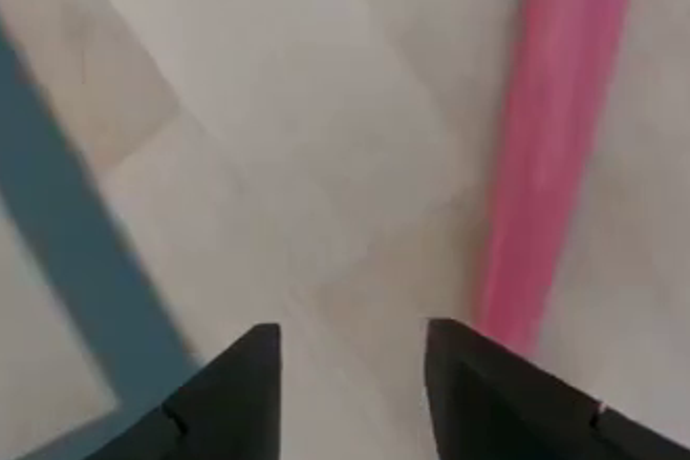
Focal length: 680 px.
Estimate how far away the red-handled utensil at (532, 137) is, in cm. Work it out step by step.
Real span ≈ 1.9 cm
Edges: (499, 132), (592, 148)
Apparent span = sqrt((592 - 499)^2 + (148 - 132)^2) = 94 px
Distance = focal length * real span / apparent span = 680 * 1.9 / 94 = 13.7 cm
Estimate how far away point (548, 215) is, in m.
0.140
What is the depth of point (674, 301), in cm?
14.5
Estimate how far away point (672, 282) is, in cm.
14.4
